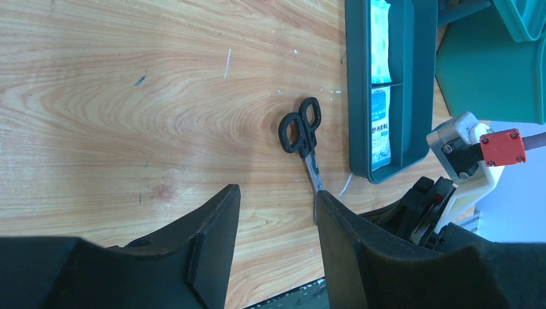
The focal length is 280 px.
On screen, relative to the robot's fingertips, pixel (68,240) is lower.
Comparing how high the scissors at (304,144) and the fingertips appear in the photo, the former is higher.
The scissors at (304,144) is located 12.3 centimeters from the end effector's fingertips.
